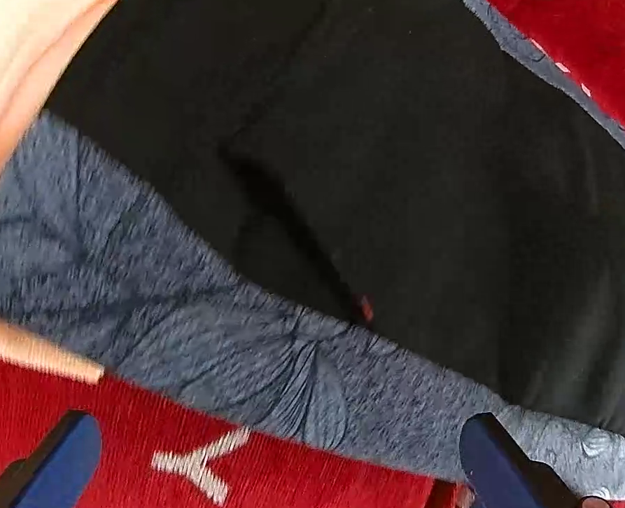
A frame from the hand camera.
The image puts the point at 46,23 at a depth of 129 mm.
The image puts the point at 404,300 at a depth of 176 mm.
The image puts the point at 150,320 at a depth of 119 mm.
